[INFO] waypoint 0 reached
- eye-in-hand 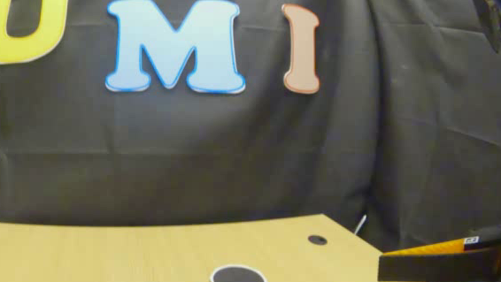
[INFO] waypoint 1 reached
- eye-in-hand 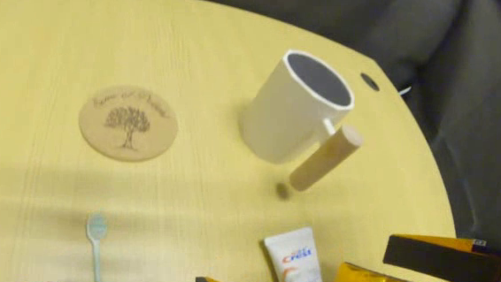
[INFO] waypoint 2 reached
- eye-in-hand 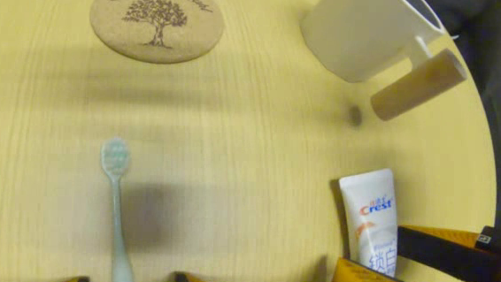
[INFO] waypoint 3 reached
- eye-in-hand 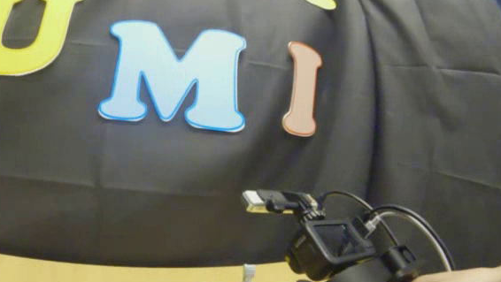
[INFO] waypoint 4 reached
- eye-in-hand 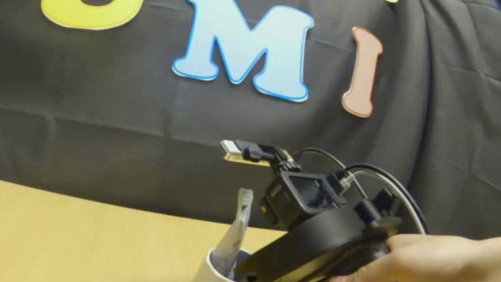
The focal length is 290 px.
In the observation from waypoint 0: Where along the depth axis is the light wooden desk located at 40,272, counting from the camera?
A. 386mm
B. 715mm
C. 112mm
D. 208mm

A.

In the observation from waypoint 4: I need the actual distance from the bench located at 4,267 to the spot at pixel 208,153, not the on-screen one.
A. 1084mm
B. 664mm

B.

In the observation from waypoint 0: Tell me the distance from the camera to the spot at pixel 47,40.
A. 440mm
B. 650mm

B.

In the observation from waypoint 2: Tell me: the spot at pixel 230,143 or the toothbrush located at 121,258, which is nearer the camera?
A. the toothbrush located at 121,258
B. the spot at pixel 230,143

A.

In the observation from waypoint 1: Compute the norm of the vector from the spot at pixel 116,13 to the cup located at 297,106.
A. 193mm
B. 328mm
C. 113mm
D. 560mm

B.

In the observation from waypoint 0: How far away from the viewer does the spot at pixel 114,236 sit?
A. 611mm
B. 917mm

A.

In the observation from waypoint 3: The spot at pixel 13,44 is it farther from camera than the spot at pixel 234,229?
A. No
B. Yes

A.

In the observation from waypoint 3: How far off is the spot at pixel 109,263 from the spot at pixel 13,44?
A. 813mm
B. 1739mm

A.

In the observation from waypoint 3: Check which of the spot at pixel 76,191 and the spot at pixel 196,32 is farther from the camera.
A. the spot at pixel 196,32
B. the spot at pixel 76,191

A.

